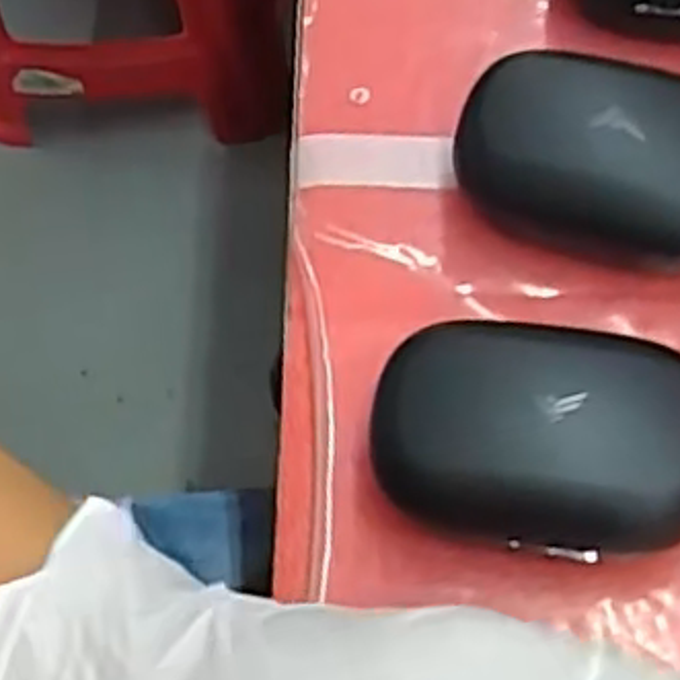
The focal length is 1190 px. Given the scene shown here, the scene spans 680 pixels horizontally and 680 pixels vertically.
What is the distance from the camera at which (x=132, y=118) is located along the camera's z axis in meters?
1.347

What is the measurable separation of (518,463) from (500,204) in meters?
0.088

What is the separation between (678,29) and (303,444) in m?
0.174

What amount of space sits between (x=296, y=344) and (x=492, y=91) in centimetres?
9.1

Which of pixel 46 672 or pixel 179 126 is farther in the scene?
pixel 179 126

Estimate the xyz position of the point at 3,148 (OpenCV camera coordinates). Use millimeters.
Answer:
(-388, -220, 1388)

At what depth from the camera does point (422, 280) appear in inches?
13.67

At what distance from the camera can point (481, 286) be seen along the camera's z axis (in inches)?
13.81

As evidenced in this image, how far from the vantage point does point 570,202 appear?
330mm

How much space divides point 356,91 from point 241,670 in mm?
234

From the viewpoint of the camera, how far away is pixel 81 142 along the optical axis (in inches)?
54.17

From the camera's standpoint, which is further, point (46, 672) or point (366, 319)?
point (366, 319)

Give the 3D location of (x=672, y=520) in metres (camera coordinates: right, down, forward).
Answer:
(0.080, 0.044, 0.285)

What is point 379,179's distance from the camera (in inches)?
14.64

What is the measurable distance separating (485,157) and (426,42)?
3.06 inches

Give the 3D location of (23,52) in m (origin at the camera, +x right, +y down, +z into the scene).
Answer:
(-0.330, -0.300, 1.257)

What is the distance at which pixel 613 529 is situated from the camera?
0.933 ft

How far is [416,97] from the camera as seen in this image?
1.262ft

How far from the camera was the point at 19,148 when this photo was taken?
54.30 inches

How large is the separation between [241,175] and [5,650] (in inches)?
45.33

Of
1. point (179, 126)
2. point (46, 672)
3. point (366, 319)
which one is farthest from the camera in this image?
point (179, 126)

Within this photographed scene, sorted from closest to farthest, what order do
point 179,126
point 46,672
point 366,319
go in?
point 46,672 < point 366,319 < point 179,126
